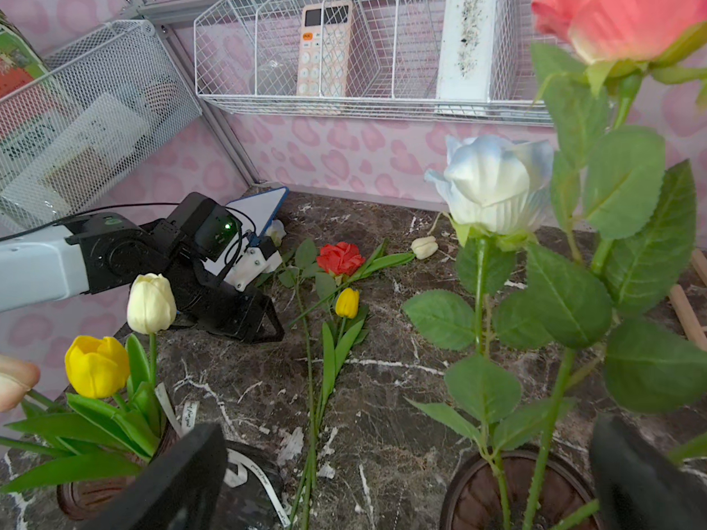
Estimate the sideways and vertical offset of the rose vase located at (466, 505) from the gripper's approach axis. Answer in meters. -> 0.040m right; 0.162m down
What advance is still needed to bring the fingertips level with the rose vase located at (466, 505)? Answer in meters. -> 0.078m
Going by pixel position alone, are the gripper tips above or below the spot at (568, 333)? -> below
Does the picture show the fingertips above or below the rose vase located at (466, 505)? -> above
